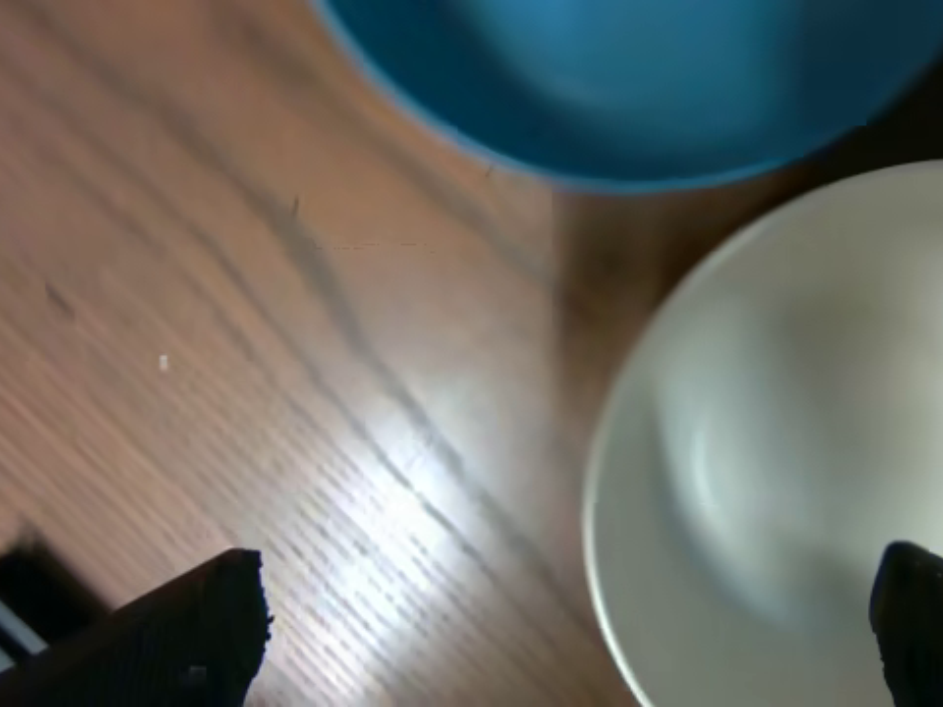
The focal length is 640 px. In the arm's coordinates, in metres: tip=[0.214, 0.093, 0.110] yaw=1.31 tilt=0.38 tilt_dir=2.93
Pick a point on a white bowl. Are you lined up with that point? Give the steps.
White bowl: at (898, 381)
Going straight down, the gripper lands at: (560, 427)
Gap right in the image ≈ 0.111 m
Gap up in the image ≈ 0.017 m
Image right, in the arm's axes = (cos(yaw), sin(yaw)) = (cos(1.31), sin(1.31)) = (0.258, 0.966)
Image up, in the arm's axes = (-sin(yaw), cos(yaw)) = (-0.966, 0.258)
Move = gap right × image right + gap up × image up = 0.111 × (0.258, 0.966) + 0.017 × (-0.966, 0.258) = (0.012, 0.112) m
Goal = tip + move = (0.214, 0.093) + (0.012, 0.112) = (0.226, 0.205) m
Length of the move = √(0.012² + 0.112²) = 0.113 m
Lined up (within 0.02 m)? 0.113 ≥ 0.02, so no
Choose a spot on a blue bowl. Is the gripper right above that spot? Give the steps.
Blue bowl: at (615, 95)
Going straight down, the gripper lands at: (560, 427)
Gap right in the image ≈ 0.017 m
Gap up in the image ≈ 0.108 m
Image right, in the arm's axes = (cos(yaw), sin(yaw)) = (cos(1.31), sin(1.31)) = (0.258, 0.966)
Image up, in the arm's axes = (-sin(yaw), cos(yaw)) = (-0.966, 0.258)
Move = gap right × image right + gap up × image up = 0.017 × (0.258, 0.966) + 0.108 × (-0.966, 0.258) = (-0.100, 0.044) m
Goal = tip + move = (0.214, 0.093) + (-0.100, 0.044) = (0.114, 0.137) m
Length of the move = √((-0.100)² + 0.044²) = 0.109 m
Lined up (within 0.02 m)? 0.109 ≥ 0.02, so no
